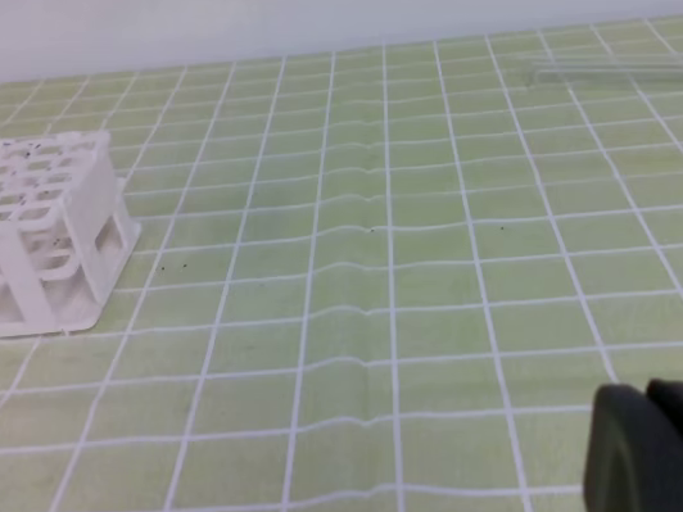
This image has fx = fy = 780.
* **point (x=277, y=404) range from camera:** 34.7 centimetres
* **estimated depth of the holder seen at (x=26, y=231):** 38.2 centimetres
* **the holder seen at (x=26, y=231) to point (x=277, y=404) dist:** 15.1 centimetres
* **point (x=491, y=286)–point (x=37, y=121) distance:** 45.5 centimetres
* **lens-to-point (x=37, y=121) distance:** 67.8 centimetres
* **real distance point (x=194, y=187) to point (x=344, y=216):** 11.8 centimetres
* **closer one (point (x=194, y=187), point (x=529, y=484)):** point (x=529, y=484)
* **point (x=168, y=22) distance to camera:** 75.2 centimetres
